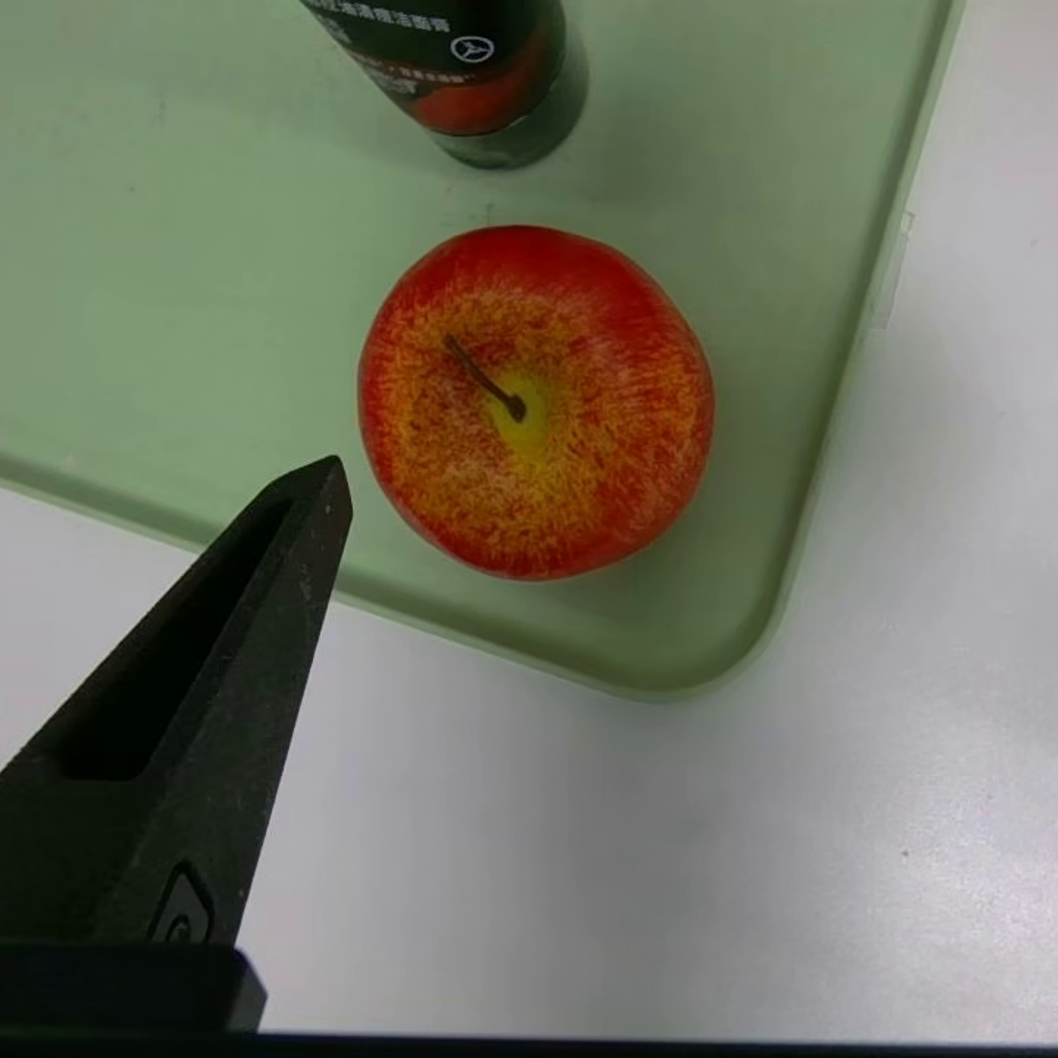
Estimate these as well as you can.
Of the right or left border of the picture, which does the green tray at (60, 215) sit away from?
Right.
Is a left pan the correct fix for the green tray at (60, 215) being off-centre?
Yes.
